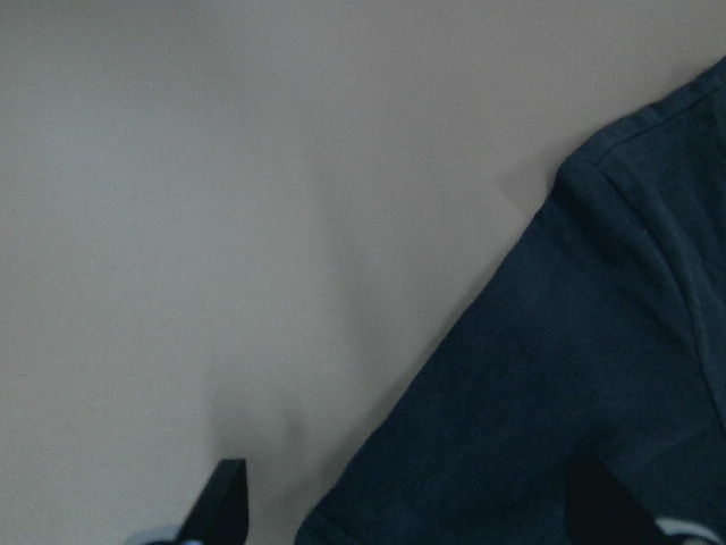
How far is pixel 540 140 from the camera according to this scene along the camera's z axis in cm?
30.6

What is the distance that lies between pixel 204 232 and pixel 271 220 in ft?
0.102

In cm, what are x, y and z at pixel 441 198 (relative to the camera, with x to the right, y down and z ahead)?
(4.1, -4.0, 27.5)

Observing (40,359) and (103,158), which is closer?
(40,359)

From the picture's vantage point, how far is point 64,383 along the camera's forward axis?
203 millimetres

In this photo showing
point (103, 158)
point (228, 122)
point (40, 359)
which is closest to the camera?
point (40, 359)

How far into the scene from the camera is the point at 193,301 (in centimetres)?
22.7

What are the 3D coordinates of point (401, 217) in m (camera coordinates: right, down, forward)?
(0.019, -0.029, 0.265)

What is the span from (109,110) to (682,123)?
1.037 ft

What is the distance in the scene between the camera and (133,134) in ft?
0.849

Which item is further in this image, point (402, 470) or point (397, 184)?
point (397, 184)

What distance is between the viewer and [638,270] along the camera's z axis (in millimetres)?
264

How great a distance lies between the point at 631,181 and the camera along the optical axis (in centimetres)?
28.4

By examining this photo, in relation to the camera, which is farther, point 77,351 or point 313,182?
point 313,182

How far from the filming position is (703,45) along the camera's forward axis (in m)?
0.377

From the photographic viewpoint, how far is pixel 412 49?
318 millimetres

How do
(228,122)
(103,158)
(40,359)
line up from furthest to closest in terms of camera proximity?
(228,122), (103,158), (40,359)

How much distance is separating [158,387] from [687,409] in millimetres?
231

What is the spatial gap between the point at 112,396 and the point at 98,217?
0.273 ft

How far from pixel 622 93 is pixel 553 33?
0.198 ft

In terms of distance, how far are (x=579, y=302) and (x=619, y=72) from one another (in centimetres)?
18.5

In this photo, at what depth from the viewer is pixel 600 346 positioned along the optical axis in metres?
0.246

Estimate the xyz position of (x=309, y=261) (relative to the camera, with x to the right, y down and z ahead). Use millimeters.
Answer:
(-25, -6, 245)
